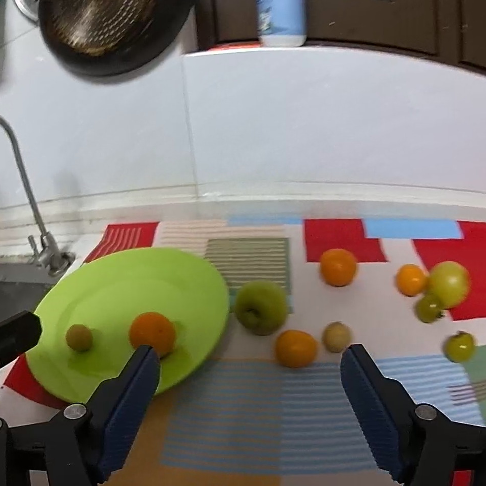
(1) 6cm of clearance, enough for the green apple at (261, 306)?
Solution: yes
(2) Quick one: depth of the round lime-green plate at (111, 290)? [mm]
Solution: 336
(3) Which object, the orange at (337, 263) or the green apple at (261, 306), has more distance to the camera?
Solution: orange
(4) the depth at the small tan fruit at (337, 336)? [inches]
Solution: 9.9
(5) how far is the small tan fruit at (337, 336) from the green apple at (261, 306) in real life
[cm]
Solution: 7.0
